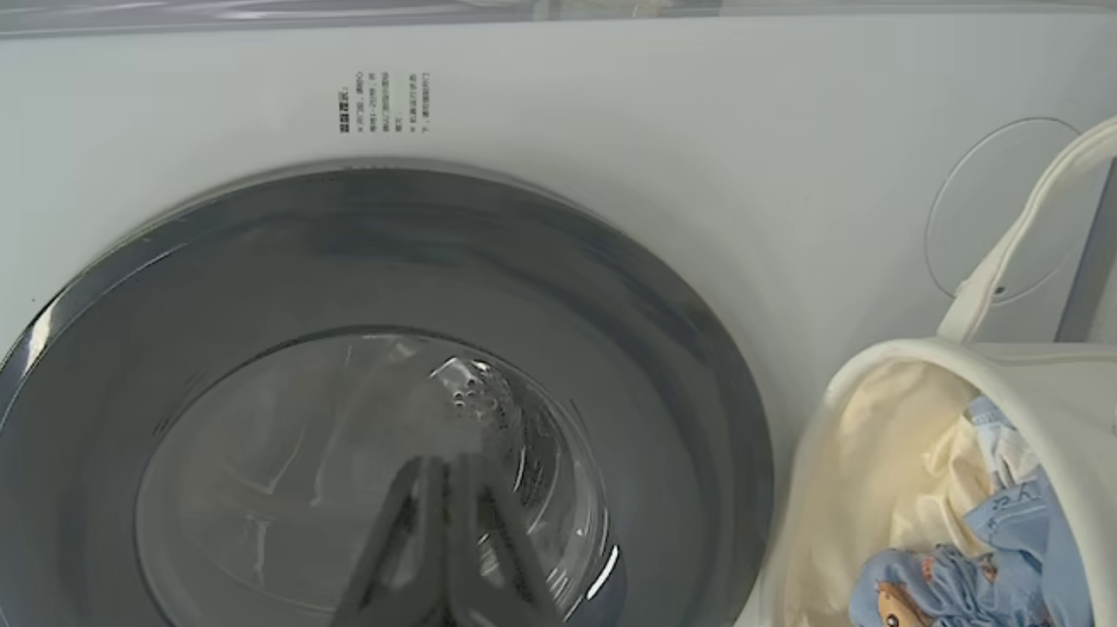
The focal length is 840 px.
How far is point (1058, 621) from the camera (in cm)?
36.4
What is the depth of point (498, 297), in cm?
43.7
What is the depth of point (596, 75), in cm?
41.9
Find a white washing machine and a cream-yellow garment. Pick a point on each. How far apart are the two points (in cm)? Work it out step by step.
White washing machine: at (142, 261), depth ≈ 39.1 cm
Cream-yellow garment: at (954, 491), depth ≈ 46.0 cm
Difference across the image ≈ 44.0 cm
Depth difference = 46.0 − 39.1 = 6.9 cm
Distance = √(difference across the image² + depth difference²) = √(44.0² + 6.9²) = 44.5 cm
